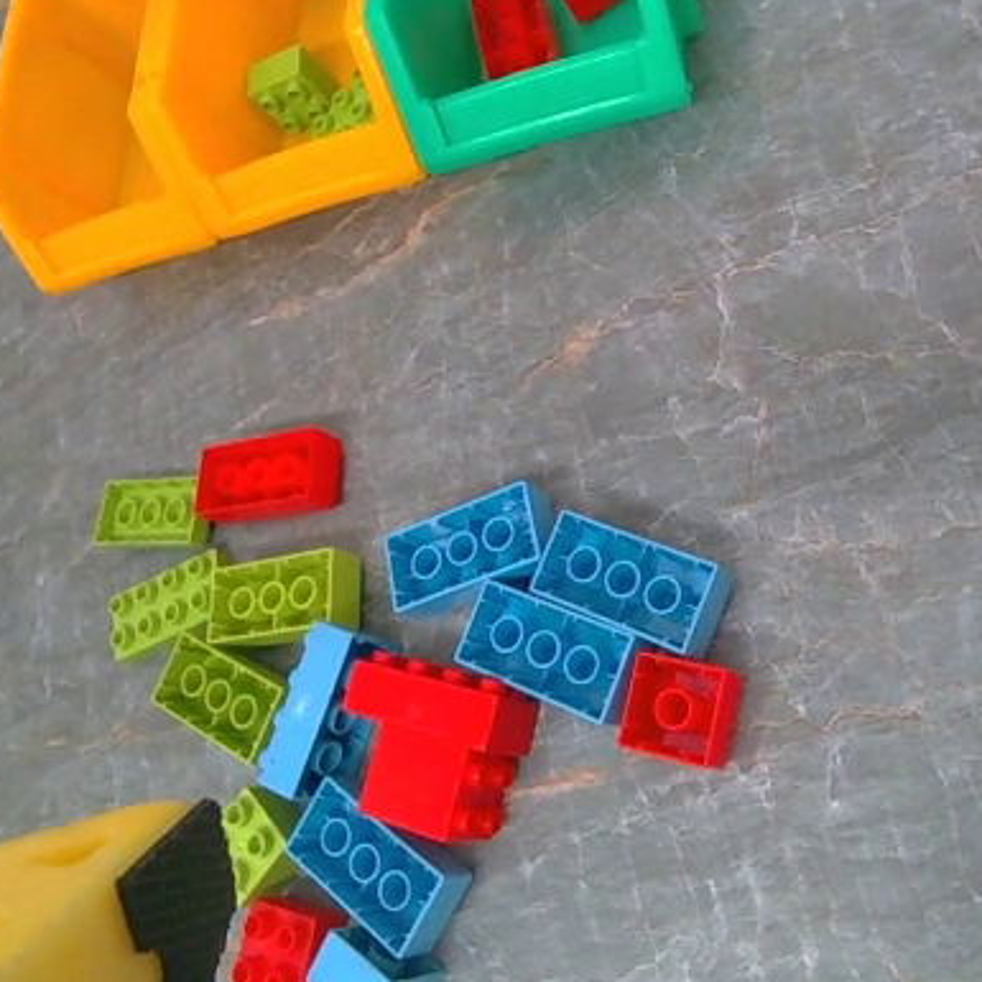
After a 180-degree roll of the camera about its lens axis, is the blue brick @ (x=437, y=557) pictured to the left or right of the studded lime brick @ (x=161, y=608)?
left
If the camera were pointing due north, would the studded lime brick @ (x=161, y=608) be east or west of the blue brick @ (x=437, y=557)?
west
